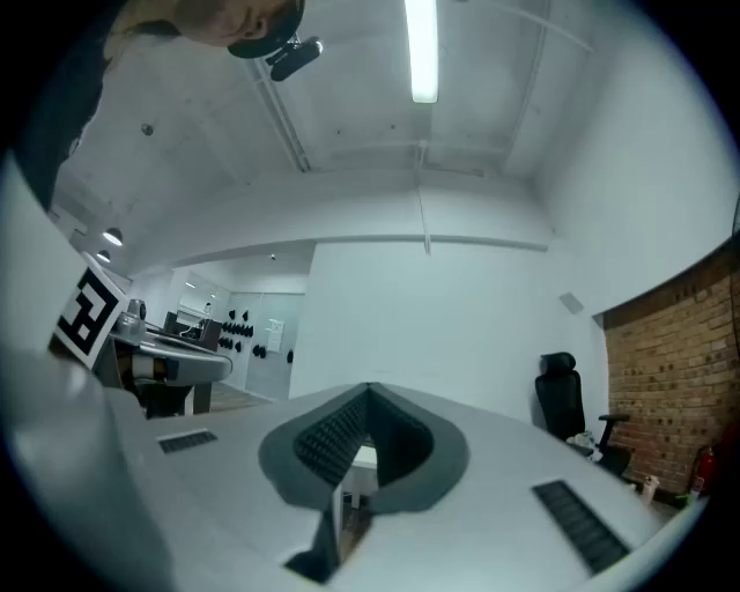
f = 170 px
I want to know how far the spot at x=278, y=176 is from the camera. 210.4 centimeters
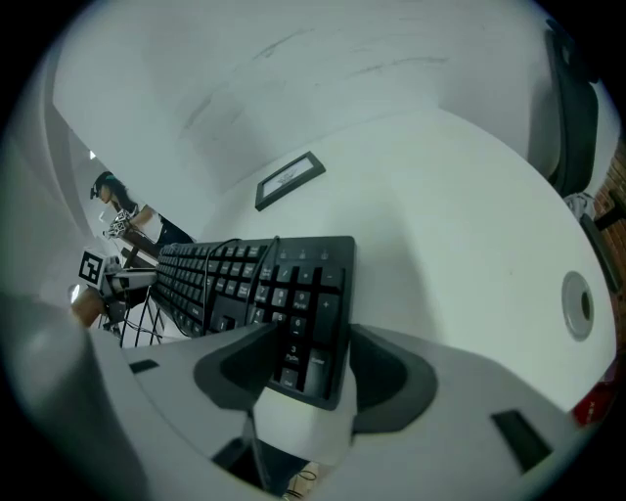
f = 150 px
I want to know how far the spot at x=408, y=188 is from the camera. 15.7 centimeters
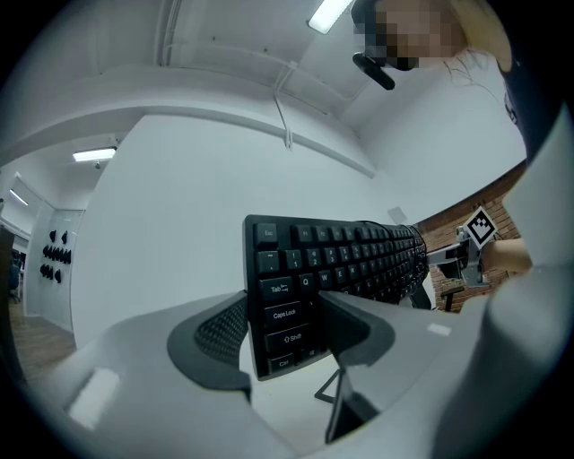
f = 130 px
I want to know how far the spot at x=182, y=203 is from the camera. 44.5 centimeters
